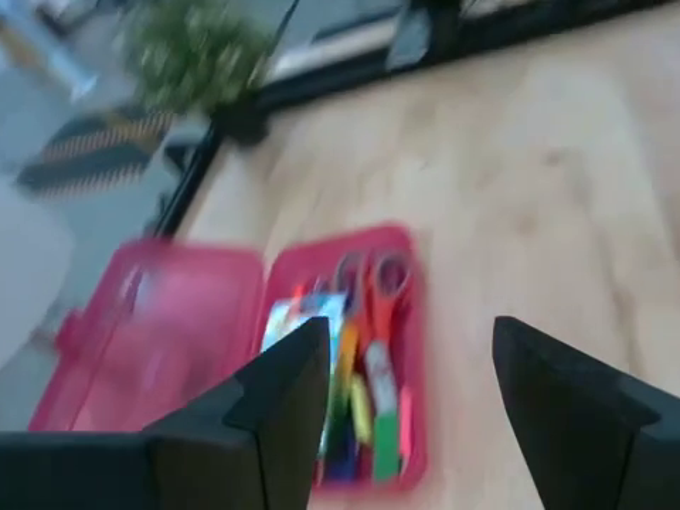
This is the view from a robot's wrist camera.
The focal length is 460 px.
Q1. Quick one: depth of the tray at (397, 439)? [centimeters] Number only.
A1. 30.5

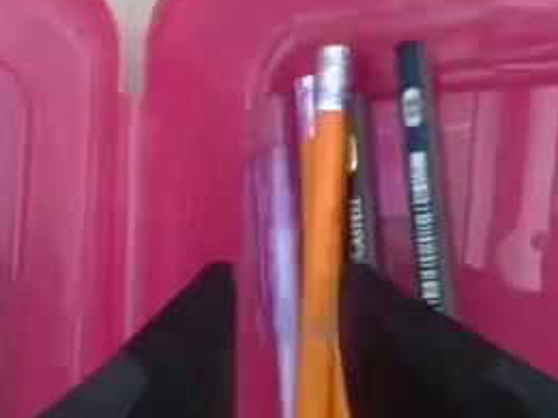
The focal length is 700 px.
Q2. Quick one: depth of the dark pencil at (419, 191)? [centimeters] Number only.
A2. 14.2

